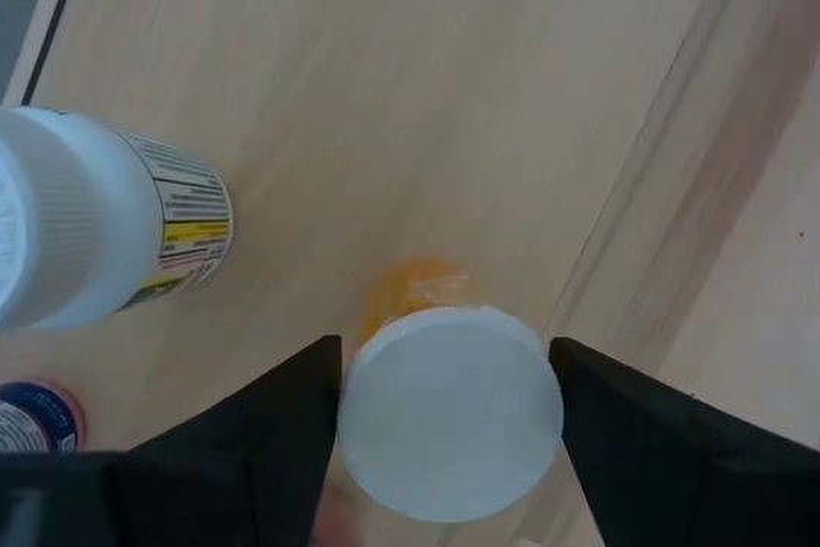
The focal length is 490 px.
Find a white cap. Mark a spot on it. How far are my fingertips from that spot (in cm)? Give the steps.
Where the fingertips would meet: at (455, 364), depth: about 11.0 cm
White cap: at (453, 395), depth: about 9.2 cm
Forward = object depth - fingertip depth = 9.2 - 11.0 = -1.8 cm
Right of the fingertips: about -0.2 cm
Down from the fingertips: about 0.3 cm
Total distance = sqrt(forward^2 + right^2 + down^2) = sqrt((-1.8)^2 + (-0.2)^2 + 0.3^2) = 1.8 cm
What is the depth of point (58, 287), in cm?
8.8
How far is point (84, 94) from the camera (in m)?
0.16
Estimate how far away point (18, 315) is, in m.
0.08
